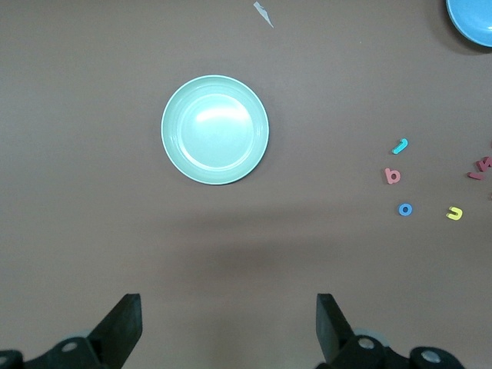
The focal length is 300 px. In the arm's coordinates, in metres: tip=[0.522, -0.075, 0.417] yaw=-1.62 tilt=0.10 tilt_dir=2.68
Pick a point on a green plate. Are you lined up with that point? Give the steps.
Green plate: pixel (214, 117)
Spot straight below the gripper: (251, 181)
Error right in the image: about -0.068 m
Error up in the image: about 0.124 m
Image right, in the arm's axes = (cos(yaw), sin(yaw)) = (cos(-1.62), sin(-1.62)) = (-0.049, -0.999)
Image up, in the arm's axes = (-sin(yaw), cos(yaw)) = (0.999, -0.049)
Move = error right * image right + error up * image up = -0.068 * (-0.049, -0.999) + 0.124 * (0.999, -0.049) = (0.127, 0.062) m
Target = tip + move = (0.522, -0.075) + (0.127, 0.062) = (0.649, -0.013) m
Distance to move = sqrt(0.127^2 + 0.062^2) = 0.141 m
Lined up (within 0.02 m)? 0.141 >= 0.02, so no
